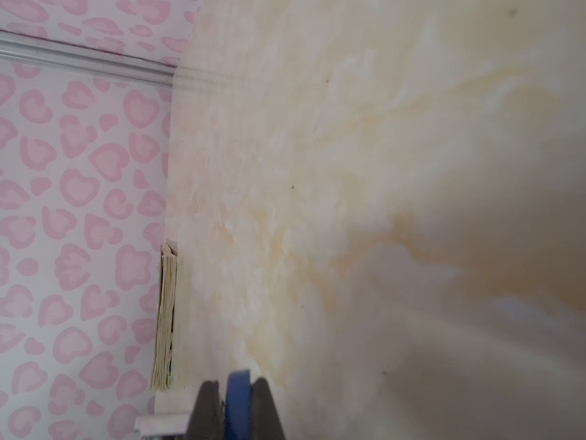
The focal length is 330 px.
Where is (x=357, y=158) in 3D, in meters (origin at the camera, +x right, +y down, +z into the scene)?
(0.021, -0.020, 0.119)

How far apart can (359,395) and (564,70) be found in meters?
0.095

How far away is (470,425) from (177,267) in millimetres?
402

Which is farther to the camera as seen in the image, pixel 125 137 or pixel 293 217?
pixel 125 137

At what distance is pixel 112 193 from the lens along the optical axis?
0.613 metres

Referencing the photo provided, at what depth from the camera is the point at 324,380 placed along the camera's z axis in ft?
0.427

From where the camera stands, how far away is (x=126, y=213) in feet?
2.064

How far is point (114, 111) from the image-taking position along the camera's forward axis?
0.603m

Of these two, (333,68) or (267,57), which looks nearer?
(333,68)

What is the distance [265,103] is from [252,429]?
15.8 centimetres

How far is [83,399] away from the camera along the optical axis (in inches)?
24.13

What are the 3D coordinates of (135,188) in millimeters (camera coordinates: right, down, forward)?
(-331, -61, 635)

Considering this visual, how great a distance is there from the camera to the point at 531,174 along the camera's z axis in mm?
74

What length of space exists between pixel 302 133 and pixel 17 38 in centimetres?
64.3

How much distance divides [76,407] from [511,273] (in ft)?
2.634

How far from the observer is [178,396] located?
1.275ft

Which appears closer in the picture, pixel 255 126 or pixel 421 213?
pixel 421 213

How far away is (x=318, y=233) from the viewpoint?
0.451ft

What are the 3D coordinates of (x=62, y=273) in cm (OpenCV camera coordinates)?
(-45.9, 10.1, 57.7)

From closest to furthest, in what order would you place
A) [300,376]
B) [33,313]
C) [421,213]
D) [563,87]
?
[563,87], [421,213], [300,376], [33,313]

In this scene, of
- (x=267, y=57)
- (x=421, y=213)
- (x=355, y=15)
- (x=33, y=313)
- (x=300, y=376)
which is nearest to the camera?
(x=421, y=213)

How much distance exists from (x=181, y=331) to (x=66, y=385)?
422 millimetres

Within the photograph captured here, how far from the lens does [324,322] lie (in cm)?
13.2
